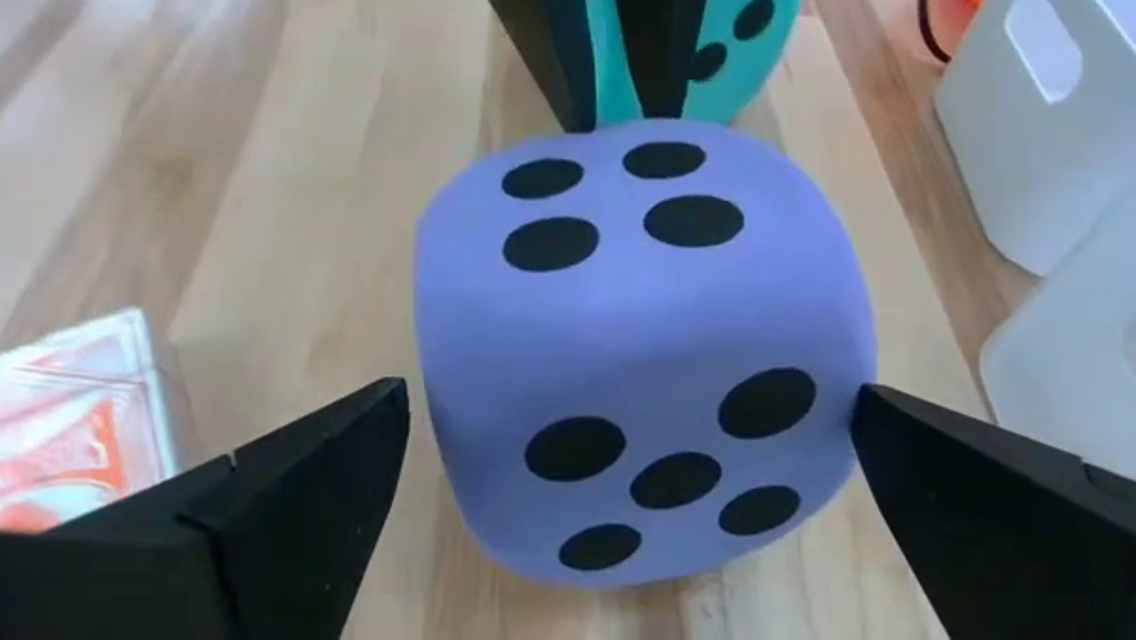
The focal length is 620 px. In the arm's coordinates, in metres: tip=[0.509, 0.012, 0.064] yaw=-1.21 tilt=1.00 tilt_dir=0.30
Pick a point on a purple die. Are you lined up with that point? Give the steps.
Purple die: at (644, 326)
Where the gripper would land if lowered straight down: (636, 406)
Error right in the picture ≈ -0.002 m
Error up in the picture ≈ 0.002 m
Picture right, in the arm's axes = (cos(yaw), sin(yaw)) = (cos(-1.21), sin(-1.21)) = (0.353, -0.936)
Picture up, in the arm's axes = (-sin(yaw), cos(yaw)) = (0.936, 0.353)
Move = error right · picture right + error up · picture up = -0.002 · (0.353, -0.936) + 0.002 · (0.936, 0.353) = (0.001, 0.003) m
Goal = tip + move = (0.509, 0.012) + (0.001, 0.003) = (0.510, 0.015) m
Length of the move = √(0.001² + 0.003²) = 0.003 m
Lined up (within 0.02 m)? 0.003 < 0.02, so yes
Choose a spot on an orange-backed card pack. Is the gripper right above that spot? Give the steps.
Orange-backed card pack: at (76, 396)
Where the gripper would land if lowered straight down: (636, 406)
Error right in the picture ≈ -0.133 m
Error up in the picture ≈ 0.022 m
Picture right, in the arm's axes = (cos(yaw), sin(yaw)) = (cos(-1.21), sin(-1.21)) = (0.353, -0.936)
Picture up, in the arm's axes = (-sin(yaw), cos(yaw)) = (0.936, 0.353)
Move = error right · picture right + error up · picture up = -0.133 · (0.353, -0.936) + 0.022 · (0.936, 0.353) = (-0.026, 0.132) m
Goal = tip + move = (0.509, 0.012) + (-0.026, 0.132) = (0.483, 0.144) m
Length of the move = √((-0.026)² + 0.132²) = 0.135 m
Lined up (within 0.02 m)? 0.135 ≥ 0.02, so no
